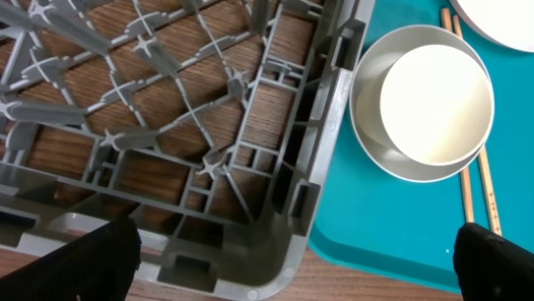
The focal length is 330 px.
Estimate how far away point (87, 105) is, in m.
0.251
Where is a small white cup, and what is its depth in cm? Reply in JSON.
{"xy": [424, 104], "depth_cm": 20.9}
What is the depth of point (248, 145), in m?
0.259
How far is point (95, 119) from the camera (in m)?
0.251
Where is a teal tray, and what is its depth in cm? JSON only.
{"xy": [391, 220], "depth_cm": 29.2}
